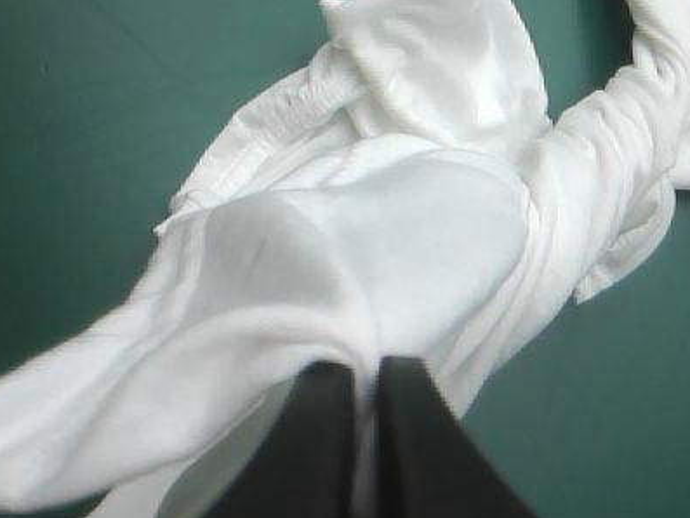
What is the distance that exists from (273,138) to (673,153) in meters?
0.164

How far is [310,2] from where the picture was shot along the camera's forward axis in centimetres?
37.4

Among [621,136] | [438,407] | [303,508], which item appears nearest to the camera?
[303,508]

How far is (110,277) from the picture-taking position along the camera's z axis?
34.0 centimetres

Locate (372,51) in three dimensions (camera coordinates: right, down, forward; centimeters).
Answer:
(1.1, -8.1, 32.8)

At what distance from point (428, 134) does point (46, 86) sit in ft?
0.511

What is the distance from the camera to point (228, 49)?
1.193 feet

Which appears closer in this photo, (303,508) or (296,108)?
(303,508)

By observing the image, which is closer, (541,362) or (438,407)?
(438,407)

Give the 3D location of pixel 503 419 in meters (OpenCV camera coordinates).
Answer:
(0.065, 0.066, 0.360)

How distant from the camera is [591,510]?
0.361 metres

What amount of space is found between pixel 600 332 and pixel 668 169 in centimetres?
7.6

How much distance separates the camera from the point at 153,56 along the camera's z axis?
0.357 metres

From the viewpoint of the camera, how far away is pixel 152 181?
0.349 m

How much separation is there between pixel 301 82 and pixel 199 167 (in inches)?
2.14

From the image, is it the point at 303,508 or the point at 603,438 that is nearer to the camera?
the point at 303,508

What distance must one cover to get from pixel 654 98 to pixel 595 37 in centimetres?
6.5

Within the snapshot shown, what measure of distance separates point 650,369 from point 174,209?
21.4 centimetres

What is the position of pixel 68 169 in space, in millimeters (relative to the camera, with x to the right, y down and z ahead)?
(-110, -36, 344)

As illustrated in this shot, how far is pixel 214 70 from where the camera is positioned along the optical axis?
361mm

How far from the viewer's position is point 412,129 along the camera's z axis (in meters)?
0.324

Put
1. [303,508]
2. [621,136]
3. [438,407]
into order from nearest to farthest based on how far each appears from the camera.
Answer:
[303,508]
[438,407]
[621,136]

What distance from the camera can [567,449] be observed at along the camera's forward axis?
0.363 m
